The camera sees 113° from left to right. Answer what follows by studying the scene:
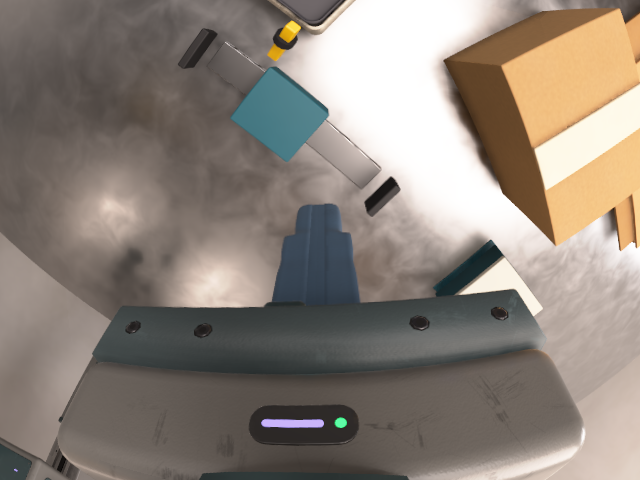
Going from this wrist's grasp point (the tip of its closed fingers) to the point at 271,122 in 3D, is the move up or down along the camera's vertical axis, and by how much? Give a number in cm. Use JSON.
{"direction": "up", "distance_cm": 11.3}

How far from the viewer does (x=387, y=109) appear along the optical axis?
1.256 feet

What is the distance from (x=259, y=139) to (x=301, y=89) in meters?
0.07

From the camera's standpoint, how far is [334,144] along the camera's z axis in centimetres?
39.9

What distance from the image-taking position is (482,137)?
386 mm

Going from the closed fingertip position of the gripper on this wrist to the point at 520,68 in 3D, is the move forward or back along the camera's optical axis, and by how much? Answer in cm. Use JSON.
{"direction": "forward", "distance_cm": 5.3}

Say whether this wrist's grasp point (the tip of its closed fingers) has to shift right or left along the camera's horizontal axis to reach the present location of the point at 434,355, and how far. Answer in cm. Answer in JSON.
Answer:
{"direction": "right", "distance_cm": 2.4}

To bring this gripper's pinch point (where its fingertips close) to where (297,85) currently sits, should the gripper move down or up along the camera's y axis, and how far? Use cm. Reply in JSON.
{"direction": "up", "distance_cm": 15.4}

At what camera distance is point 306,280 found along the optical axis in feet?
0.35

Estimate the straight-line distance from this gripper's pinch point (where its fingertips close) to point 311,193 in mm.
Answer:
287

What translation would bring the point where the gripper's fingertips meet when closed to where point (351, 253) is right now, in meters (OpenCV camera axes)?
(0.012, 0.014, -0.044)

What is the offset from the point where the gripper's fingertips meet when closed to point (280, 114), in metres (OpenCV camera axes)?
(-0.040, -0.120, 0.153)

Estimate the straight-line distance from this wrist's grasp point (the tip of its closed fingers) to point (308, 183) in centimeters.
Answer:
28.3

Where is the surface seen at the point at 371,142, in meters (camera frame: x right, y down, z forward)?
(0.067, -0.126, 0.406)

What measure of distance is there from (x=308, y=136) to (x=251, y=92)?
0.08 metres

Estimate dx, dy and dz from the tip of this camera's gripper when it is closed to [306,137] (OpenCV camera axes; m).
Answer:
(-0.014, -0.098, 0.166)

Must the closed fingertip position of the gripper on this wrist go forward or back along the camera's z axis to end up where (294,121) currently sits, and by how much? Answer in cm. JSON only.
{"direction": "forward", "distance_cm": 15.7}

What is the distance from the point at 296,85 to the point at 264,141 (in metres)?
0.07

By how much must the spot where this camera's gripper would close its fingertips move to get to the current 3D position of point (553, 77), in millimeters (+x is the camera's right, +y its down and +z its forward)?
(212, -138, 53)

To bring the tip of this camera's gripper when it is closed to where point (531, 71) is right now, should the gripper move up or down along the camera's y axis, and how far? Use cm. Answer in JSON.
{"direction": "up", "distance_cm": 13.8}
